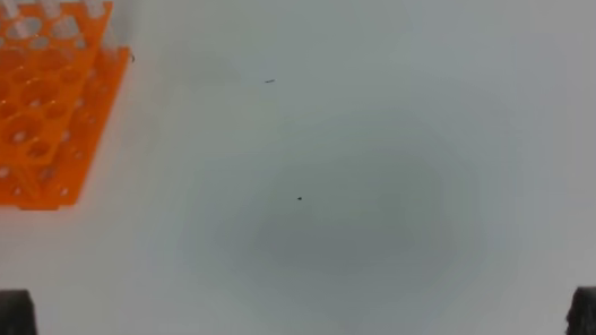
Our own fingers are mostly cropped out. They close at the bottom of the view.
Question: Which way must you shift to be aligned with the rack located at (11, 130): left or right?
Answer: Left for the rack located at (11, 130).

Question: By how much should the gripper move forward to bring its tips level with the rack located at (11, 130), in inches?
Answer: Around 14 inches forward.

